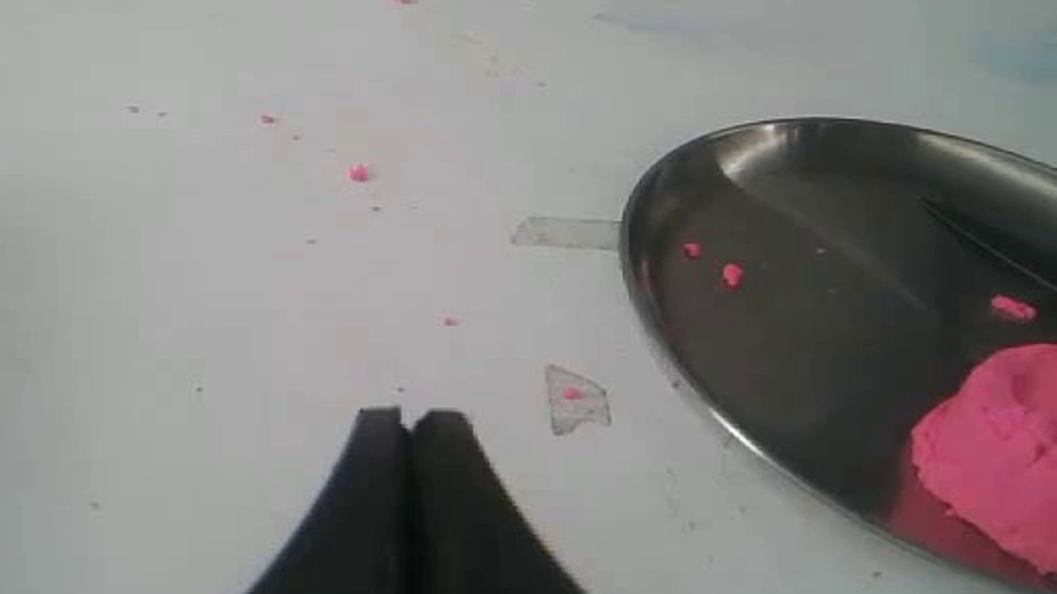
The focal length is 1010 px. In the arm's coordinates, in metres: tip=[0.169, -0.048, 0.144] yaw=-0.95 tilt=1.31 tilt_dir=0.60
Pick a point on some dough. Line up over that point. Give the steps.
Dough: pixel (996, 451)
Where the gripper would land: below the picture
Error right in the picture ≈ 0.192 m
Error up in the picture ≈ 0.129 m
Picture right, in the arm's axes = (cos(yaw), sin(yaw)) = (cos(-0.95), sin(-0.95)) = (0.582, -0.813)
Picture up, in the arm's axes = (-sin(yaw), cos(yaw)) = (0.813, 0.582)
Move = error right × picture right + error up × picture up = 0.192 × (0.582, -0.813) + 0.129 × (0.813, 0.582) = (0.217, -0.081) m
Target = tip + move = (0.169, -0.048) + (0.217, -0.081) = (0.386, -0.129) m
Distance to move = √(0.217² + (-0.081)²) = 0.232 m
Lined up already (within 0.02 m)? 0.232 ≥ 0.02, so no
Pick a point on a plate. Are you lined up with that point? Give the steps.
Plate: pixel (679, 324)
Where the gripper would land: below the picture
Error right in the picture ≈ 0.117 m
Error up in the picture ≈ 0.199 m
Picture right, in the arm's axes = (cos(yaw), sin(yaw)) = (cos(-0.95), sin(-0.95)) = (0.582, -0.813)
Picture up, in the arm's axes = (-sin(yaw), cos(yaw)) = (0.813, 0.582)
Move = error right × picture right + error up × picture up = 0.117 × (0.582, -0.813) + 0.199 × (0.813, 0.582) = (0.230, 0.021) m
Target = tip + move = (0.169, -0.048) + (0.230, 0.021) = (0.399, -0.027) m
Distance to move = √(0.230² + 0.021²) = 0.231 m
Lined up (within 0.02 m)? 0.231 ≥ 0.02, so no
